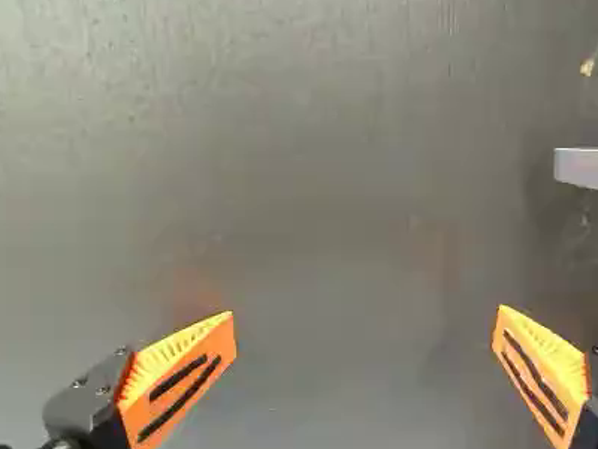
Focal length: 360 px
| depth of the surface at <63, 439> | 11 centimetres |
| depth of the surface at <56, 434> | 11 centimetres |
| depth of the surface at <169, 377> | 14 centimetres |
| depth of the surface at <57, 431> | 11 centimetres |
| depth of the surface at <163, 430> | 14 centimetres |
